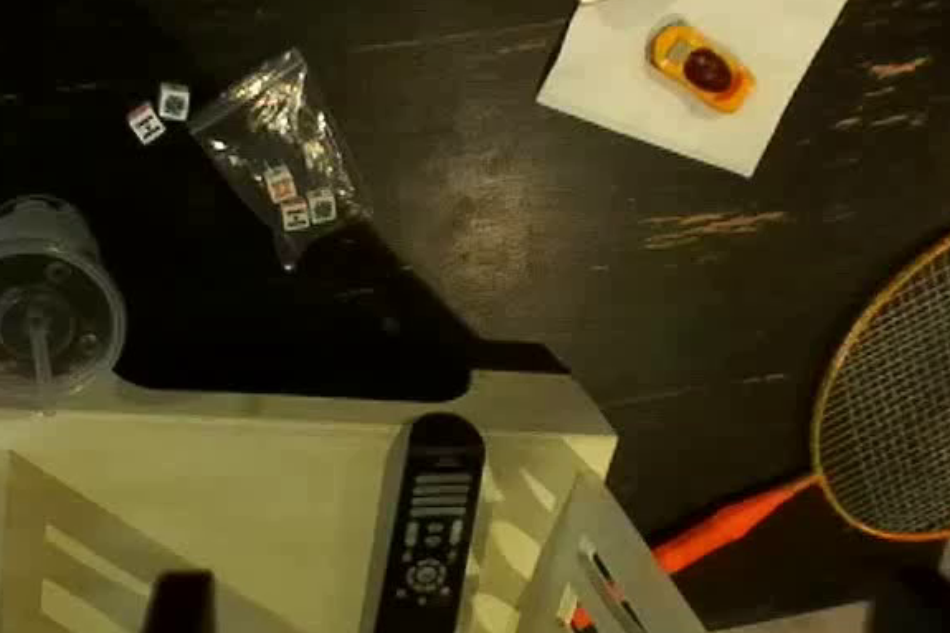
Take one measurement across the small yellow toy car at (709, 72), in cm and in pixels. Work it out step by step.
Physical size ≈ 7.1 cm
Edges: (655, 35), (744, 97)
Apparent size = √((744 − 655)² + (97 − 35)²) = 108 px
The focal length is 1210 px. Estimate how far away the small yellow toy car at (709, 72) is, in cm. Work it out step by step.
Distance = focal length × physical size / apparent size = 1210 × 7.1 / 108 = 79.5 cm
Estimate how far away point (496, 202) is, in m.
0.793
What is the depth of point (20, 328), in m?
0.650
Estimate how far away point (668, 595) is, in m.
0.699
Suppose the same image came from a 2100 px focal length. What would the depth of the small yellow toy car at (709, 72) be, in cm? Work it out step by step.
Distance = focal length × physical size / apparent size = 2100 × 7.1 / 108 = 138.1 cm
